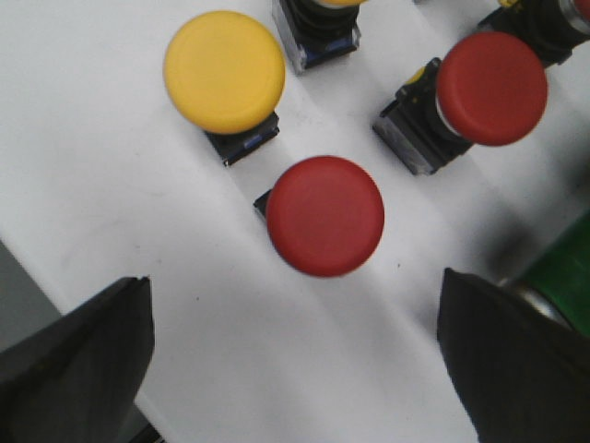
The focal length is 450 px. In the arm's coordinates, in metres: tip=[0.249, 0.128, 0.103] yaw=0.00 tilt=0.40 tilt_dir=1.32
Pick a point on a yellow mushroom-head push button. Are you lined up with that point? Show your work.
Yellow mushroom-head push button: pixel (318, 29)
Going straight down, the gripper lands at: (266, 276)
Gap right in the image ≈ 0.014 m
Gap up in the image ≈ 0.105 m
Image right, in the arm's axes = (cos(yaw), sin(yaw)) = (cos(0.00), sin(0.00)) = (1.000, 0.000)
Image up, in the arm's axes = (-sin(yaw), cos(yaw)) = (0.000, 1.000)
Move = gap right * image right + gap up * image up = 0.014 * (1.000, 0.000) + 0.105 * (0.000, 1.000) = (0.014, 0.105) m
New position = tip + move = (0.249, 0.128) + (0.014, 0.105) = (0.263, 0.233) m
Distance to move = sqrt(0.014^2 + 0.105^2) = 0.106 m
Lined up (within 0.02 m)? 0.106 >= 0.02, so no
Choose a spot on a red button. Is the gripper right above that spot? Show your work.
Red button: pixel (324, 208)
Going straight down, the gripper lands at: (266, 276)
Gap right in the image ≈ 0.012 m
Gap up in the image ≈ 0.032 m
Image right, in the arm's axes = (cos(yaw), sin(yaw)) = (cos(0.00), sin(0.00)) = (1.000, 0.000)
Image up, in the arm's axes = (-sin(yaw), cos(yaw)) = (0.000, 1.000)
Move = gap right * image right + gap up * image up = 0.012 * (1.000, 0.000) + 0.032 * (0.000, 1.000) = (0.012, 0.032) m
New position = tip + move = (0.249, 0.128) + (0.012, 0.032) = (0.261, 0.160) m
Distance to move = sqrt(0.012^2 + 0.032^2) = 0.034 m
Lined up (within 0.02 m)? 0.034 >= 0.02, so no
